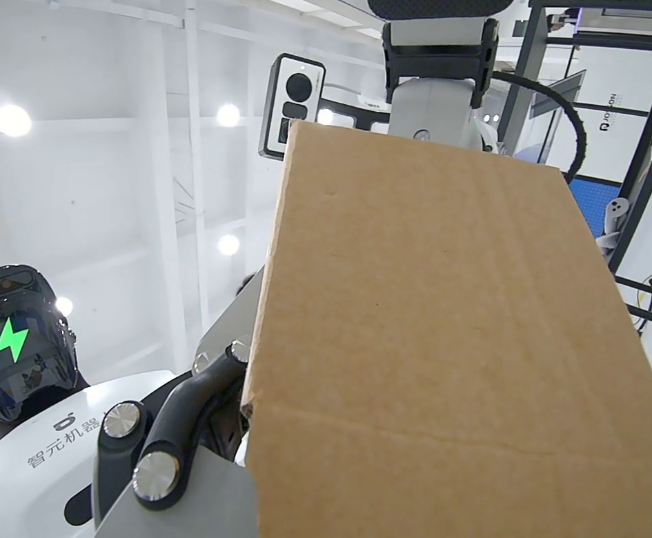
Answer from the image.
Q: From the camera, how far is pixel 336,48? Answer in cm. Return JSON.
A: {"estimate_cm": 464.9}
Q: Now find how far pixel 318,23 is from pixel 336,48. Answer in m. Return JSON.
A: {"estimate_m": 0.499}
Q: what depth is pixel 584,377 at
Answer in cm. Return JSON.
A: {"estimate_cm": 7.2}
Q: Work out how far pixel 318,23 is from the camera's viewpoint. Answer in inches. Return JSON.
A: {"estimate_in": 166.0}
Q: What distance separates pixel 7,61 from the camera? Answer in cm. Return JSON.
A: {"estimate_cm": 227.6}
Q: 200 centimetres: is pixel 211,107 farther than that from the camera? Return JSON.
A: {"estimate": true}
